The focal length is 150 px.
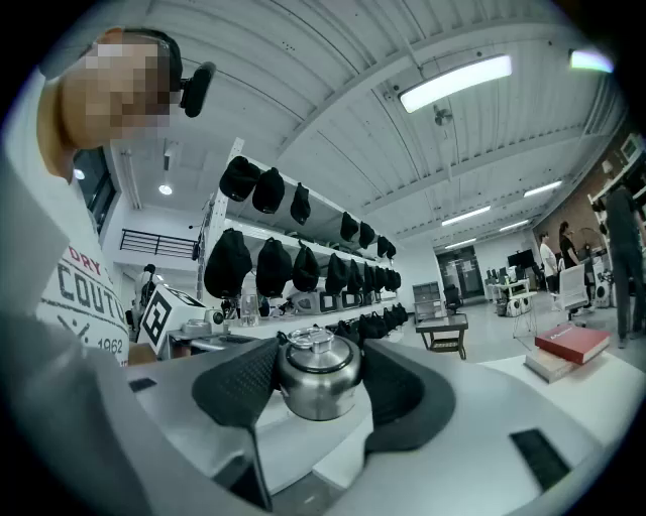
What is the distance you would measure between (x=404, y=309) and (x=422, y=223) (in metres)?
3.285

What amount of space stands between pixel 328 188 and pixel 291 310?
209.6 cm

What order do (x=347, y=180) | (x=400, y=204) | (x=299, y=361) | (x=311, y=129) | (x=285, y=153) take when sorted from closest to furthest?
(x=299, y=361), (x=311, y=129), (x=285, y=153), (x=347, y=180), (x=400, y=204)

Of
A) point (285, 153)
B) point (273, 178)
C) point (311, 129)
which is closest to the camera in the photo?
point (273, 178)

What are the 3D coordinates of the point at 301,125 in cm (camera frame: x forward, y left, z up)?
(126.0, 22.5, 146.6)

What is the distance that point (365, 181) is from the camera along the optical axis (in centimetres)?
228.2

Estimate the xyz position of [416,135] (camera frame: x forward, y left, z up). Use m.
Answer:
(1.411, -1.188, 1.653)

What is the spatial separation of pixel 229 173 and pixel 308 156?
5.213 feet

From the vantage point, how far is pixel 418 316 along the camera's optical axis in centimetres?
454.1

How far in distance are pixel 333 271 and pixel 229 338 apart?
2.398 feet

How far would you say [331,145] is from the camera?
1.611 metres

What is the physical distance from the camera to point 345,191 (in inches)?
98.29

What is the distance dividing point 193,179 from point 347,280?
262.2 centimetres

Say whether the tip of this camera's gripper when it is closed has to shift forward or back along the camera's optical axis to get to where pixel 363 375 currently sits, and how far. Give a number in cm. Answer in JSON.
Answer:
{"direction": "back", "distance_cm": 2.3}

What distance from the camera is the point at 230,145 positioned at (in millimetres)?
1378

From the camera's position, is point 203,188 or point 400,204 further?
point 400,204

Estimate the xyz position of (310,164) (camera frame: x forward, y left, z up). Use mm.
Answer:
(1876, 172, 1386)

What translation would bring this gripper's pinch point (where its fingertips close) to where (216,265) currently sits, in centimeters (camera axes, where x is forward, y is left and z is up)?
(32.2, 33.1, 5.2)

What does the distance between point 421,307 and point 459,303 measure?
1.255 metres

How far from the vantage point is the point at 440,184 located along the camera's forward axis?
205.2 centimetres

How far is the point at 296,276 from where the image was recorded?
2.375ft

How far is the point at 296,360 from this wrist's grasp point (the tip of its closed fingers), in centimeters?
2.8

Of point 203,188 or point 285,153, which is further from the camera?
point 203,188

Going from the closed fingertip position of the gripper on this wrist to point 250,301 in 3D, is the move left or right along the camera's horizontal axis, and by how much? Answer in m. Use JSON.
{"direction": "left", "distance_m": 0.279}

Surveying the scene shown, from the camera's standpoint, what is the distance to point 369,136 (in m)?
1.493

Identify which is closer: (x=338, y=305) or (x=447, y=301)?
(x=338, y=305)

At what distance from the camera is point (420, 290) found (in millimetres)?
4655
